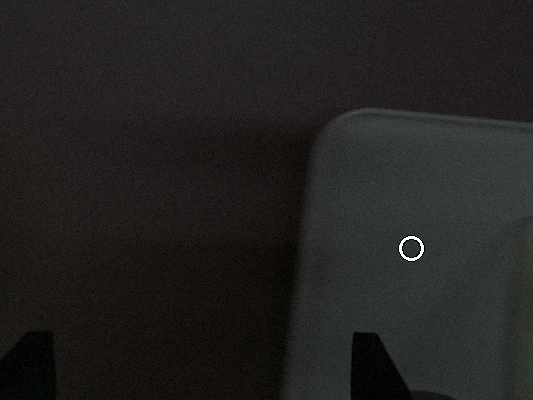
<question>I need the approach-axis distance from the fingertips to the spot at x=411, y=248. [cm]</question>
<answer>approximately 18.1 centimeters</answer>
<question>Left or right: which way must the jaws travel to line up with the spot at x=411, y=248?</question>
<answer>right</answer>
